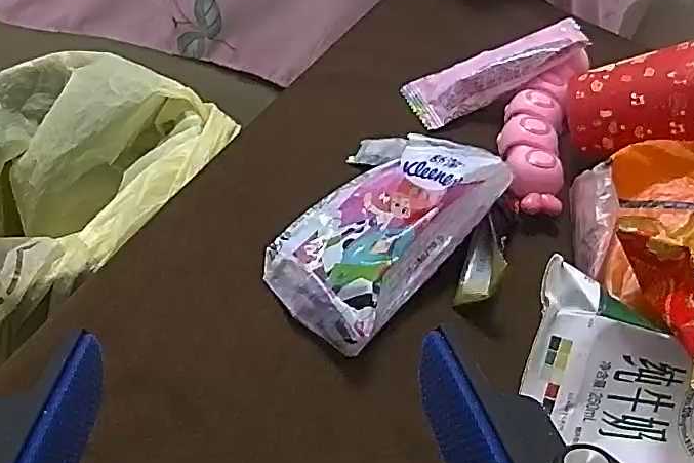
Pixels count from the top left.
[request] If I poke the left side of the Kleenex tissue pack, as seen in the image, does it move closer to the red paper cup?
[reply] yes
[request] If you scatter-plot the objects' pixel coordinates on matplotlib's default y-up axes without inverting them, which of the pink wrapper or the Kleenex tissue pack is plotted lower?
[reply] the pink wrapper
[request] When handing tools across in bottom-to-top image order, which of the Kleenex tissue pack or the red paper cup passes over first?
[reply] the Kleenex tissue pack
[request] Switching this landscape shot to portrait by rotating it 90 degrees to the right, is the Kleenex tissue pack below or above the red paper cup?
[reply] above
